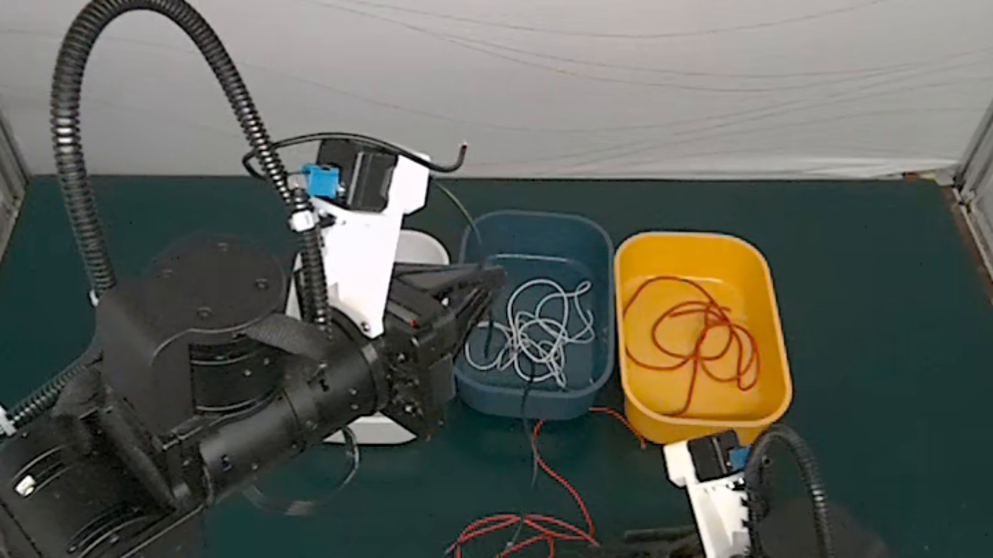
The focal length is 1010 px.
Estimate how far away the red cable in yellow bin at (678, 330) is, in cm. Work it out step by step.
Physical size ≈ 13.8 cm
Edge pixels: (642, 280), (714, 380)
Apparent size = √((714 − 642)² + (380 − 280)²) = 123 px
Depth = focal length × physical size / apparent size = 1010 × 13.8 / 123 = 113.3 cm
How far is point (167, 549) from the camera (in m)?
0.41
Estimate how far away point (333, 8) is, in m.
1.07
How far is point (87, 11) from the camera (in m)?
0.37
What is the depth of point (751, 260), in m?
1.08
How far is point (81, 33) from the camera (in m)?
0.37
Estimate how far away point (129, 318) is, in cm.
39.1
